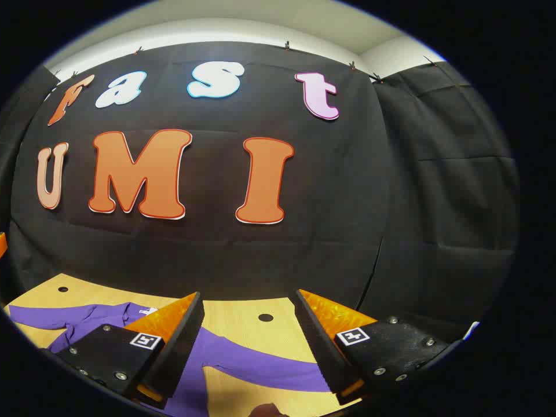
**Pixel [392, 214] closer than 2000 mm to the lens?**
yes

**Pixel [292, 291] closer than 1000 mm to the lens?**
yes

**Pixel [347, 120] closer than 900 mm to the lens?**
yes

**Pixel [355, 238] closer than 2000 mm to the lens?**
yes

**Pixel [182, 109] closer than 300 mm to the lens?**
no

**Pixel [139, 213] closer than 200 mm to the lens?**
no

